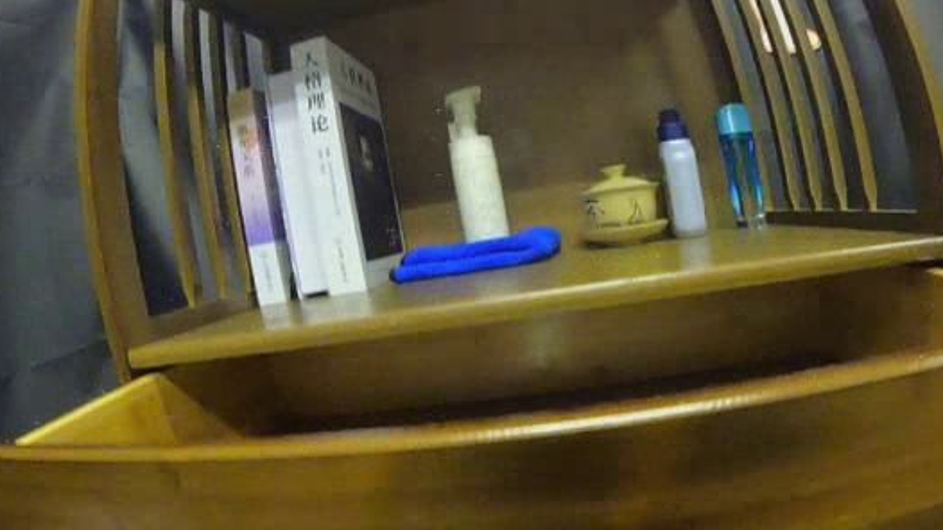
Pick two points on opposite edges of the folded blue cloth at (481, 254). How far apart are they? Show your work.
Physical span ≈ 14.6 cm
Edge pixels: (394, 270), (560, 240)
Span in pixels = √((560 - 394)² + (270 - 240)²) = 169 px
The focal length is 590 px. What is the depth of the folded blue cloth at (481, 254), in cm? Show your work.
Depth = focal length · physical span / span in pixels = 590 · 14.6 / 169 = 51.0 cm
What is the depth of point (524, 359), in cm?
46.3
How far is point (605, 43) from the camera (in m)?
0.574
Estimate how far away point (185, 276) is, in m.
0.428
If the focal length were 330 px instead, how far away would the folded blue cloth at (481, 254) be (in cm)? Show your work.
Depth = focal length · physical span / span in pixels = 330 · 14.6 / 169 = 28.5 cm
